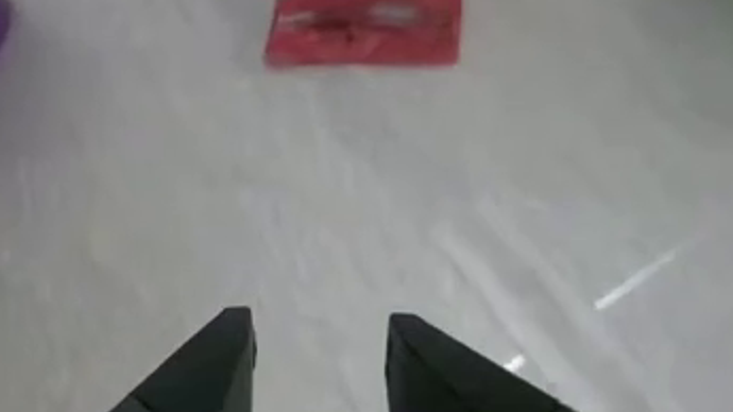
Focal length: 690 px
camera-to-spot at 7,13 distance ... 458 mm
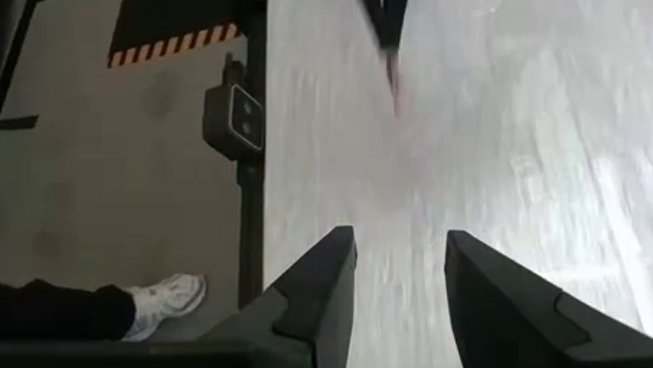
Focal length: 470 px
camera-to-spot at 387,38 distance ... 226 mm
